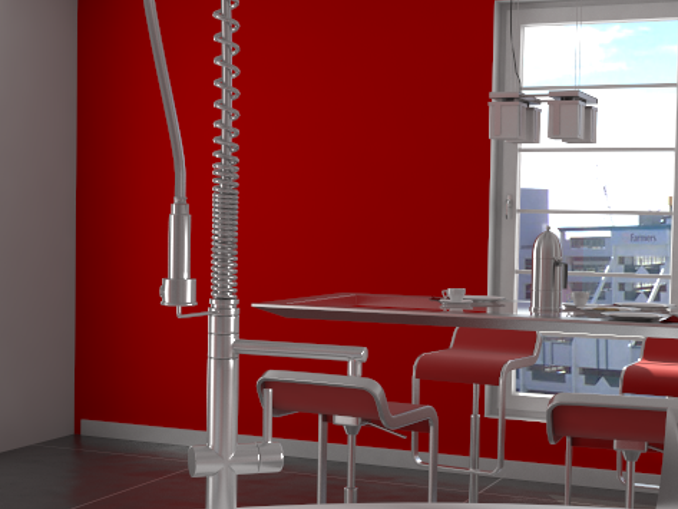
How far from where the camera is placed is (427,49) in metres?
6.55

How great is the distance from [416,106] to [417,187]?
0.41 m

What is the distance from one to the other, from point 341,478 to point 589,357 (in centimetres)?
138

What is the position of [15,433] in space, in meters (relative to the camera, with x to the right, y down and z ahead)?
(-1.78, 0.98, 6.95)

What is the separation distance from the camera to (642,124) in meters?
6.24

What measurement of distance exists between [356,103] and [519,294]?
1315mm

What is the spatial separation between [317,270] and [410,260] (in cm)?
53

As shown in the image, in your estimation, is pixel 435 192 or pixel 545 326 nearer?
pixel 545 326

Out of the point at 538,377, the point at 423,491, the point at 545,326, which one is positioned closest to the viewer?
the point at 545,326

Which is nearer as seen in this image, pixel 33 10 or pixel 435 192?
pixel 435 192

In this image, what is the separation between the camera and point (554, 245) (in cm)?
429

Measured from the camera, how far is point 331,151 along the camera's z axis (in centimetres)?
677

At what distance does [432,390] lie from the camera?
657cm

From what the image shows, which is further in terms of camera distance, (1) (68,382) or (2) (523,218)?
(1) (68,382)

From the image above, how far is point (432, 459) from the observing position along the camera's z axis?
386 cm

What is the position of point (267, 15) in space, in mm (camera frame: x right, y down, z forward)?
(-388, -1294, 6900)

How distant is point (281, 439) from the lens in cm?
690

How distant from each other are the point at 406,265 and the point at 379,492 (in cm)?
123

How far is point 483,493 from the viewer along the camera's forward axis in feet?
19.8

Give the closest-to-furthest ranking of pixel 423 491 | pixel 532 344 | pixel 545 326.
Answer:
pixel 545 326, pixel 532 344, pixel 423 491

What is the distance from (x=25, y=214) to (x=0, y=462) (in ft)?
4.48

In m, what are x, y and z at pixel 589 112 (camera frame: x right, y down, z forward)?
(0.85, -0.48, 4.34)

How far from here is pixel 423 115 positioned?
656cm
